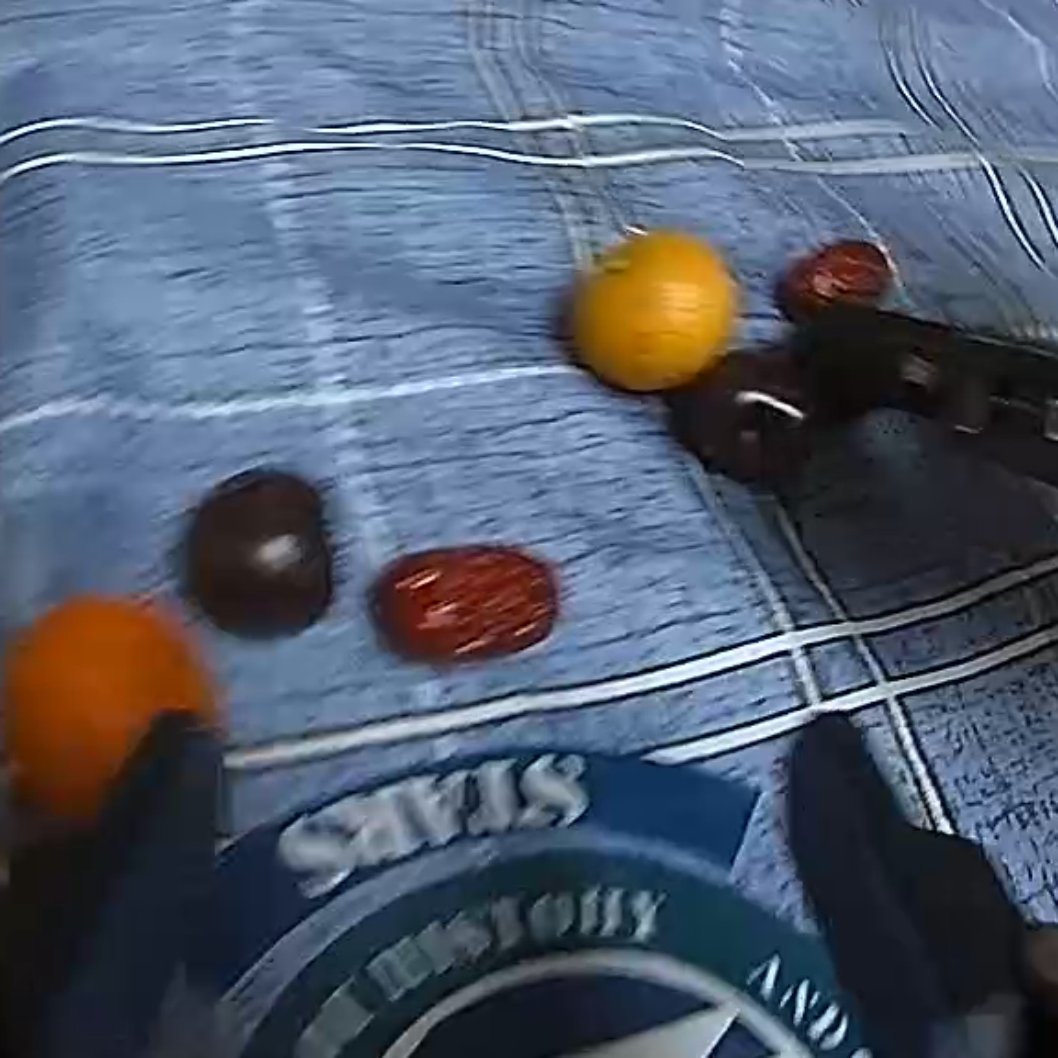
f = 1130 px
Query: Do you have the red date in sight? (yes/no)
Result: yes
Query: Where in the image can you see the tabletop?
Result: (327,83)
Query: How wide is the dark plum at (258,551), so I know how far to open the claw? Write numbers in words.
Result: twenty-five millimetres
